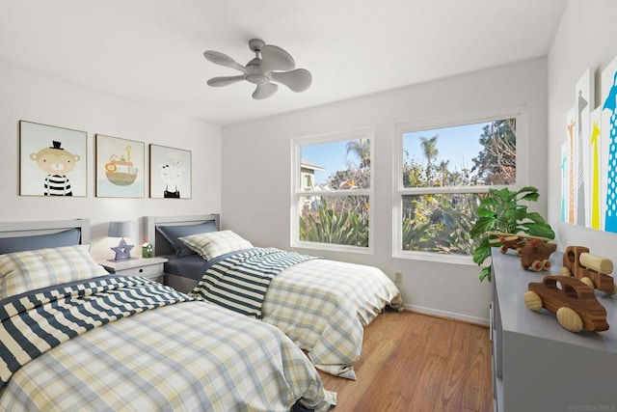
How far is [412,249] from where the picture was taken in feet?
10.6

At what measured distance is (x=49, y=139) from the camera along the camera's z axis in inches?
111

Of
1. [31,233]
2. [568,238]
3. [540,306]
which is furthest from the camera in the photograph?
[31,233]

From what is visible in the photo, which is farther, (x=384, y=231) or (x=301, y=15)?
(x=384, y=231)

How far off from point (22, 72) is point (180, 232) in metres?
2.12

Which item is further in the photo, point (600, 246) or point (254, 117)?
point (254, 117)

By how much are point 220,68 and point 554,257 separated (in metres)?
2.88

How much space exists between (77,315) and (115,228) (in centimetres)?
173

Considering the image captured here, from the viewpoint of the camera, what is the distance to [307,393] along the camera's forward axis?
5.22 ft

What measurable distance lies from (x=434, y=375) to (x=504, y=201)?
4.48 feet

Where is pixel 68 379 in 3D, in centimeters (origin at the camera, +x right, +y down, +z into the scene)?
(-96, 70, 117)

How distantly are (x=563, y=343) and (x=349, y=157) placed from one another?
314 cm

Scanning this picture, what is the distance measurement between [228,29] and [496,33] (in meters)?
1.95

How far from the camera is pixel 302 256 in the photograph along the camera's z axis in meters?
3.31

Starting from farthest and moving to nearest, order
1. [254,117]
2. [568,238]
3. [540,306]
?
[254,117]
[568,238]
[540,306]

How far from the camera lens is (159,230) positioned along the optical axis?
12.0ft

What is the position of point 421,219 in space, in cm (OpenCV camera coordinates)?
(123, 15, 316)

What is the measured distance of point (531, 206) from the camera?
2557mm

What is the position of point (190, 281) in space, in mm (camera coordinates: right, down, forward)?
(-1292, 822, 3186)

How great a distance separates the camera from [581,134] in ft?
4.33

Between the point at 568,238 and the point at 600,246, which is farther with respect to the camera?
the point at 568,238

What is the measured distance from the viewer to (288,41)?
2254mm

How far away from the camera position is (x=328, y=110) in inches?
143
